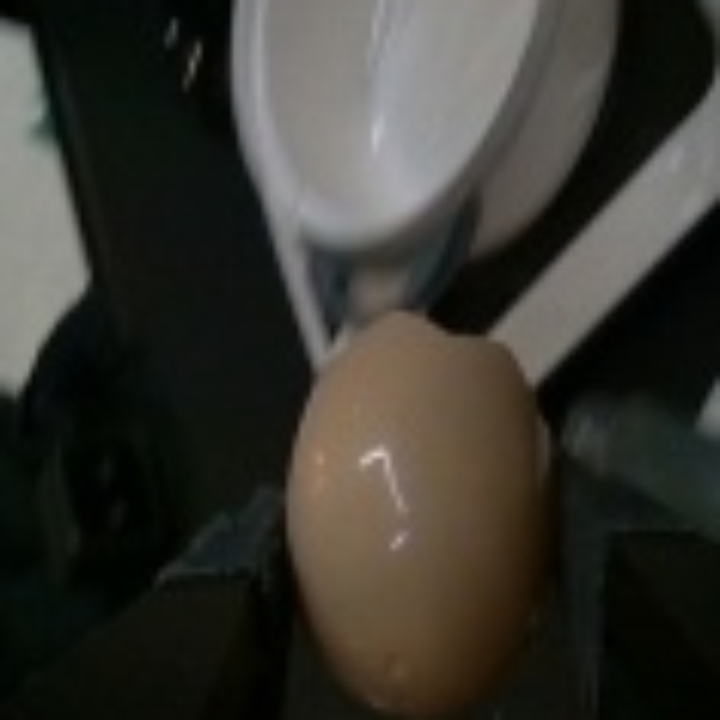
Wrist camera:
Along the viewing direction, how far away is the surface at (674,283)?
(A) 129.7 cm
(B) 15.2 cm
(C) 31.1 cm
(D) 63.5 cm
C
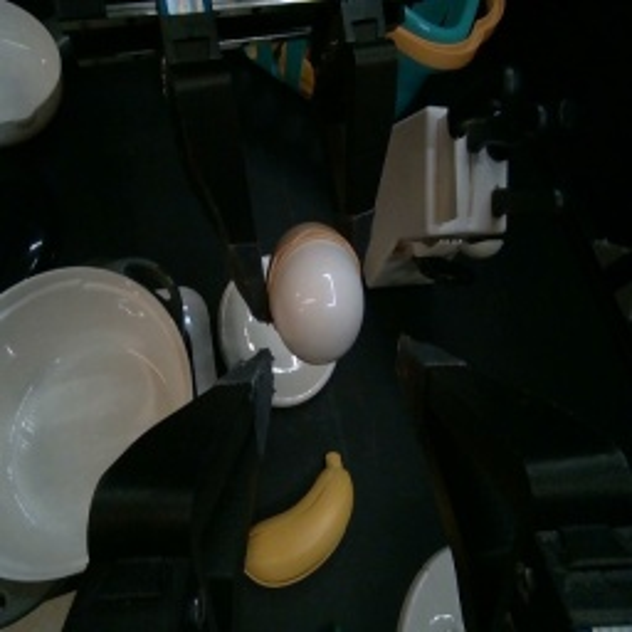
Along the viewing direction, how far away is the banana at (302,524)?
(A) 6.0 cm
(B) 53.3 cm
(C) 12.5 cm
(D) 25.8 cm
D
